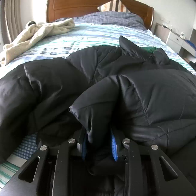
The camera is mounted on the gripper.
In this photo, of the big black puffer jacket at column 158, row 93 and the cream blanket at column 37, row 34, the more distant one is the cream blanket.
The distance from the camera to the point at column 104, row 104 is 9.2 centimeters.
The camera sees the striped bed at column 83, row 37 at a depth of 37.4 centimeters.
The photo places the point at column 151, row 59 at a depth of 24.1 centimeters.
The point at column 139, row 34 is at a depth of 66.4 centimeters.
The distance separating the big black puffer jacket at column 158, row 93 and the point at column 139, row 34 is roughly 87.8 centimeters.
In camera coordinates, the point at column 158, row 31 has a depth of 115.6 centimeters.
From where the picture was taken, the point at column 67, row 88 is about 11.9 centimeters away.
